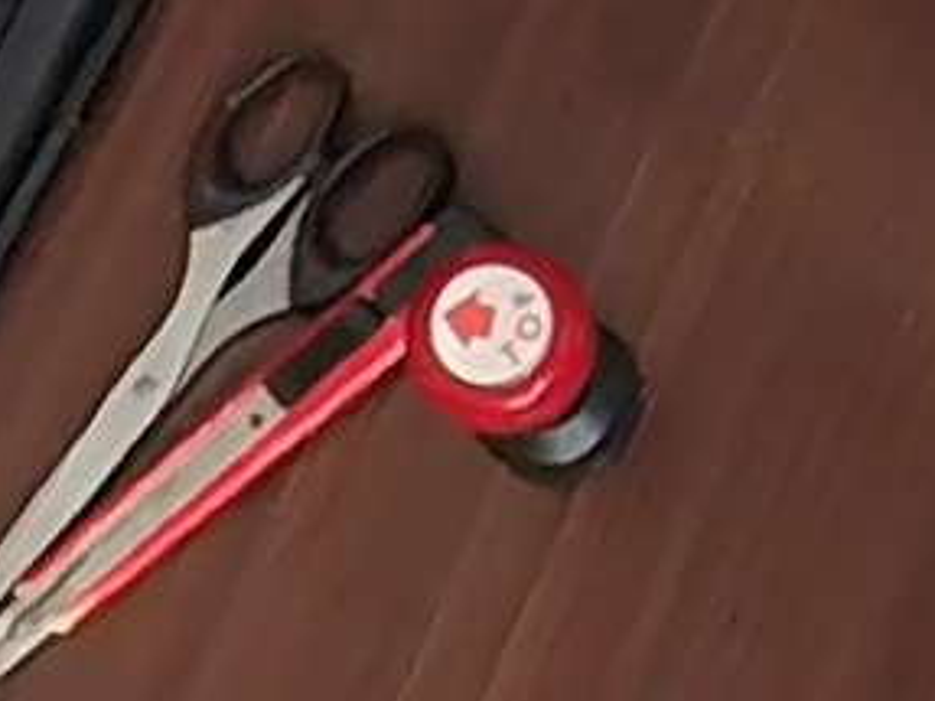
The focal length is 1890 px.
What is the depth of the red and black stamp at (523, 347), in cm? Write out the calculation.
Endpoints: (437, 270), (617, 450)
Actual size ≈ 5.2 cm
Apparent size = √((617 − 437)² + (450 − 270)²) = 255 px
Distance = focal length × actual size / apparent size = 1890 × 5.2 / 255 = 38.5 cm
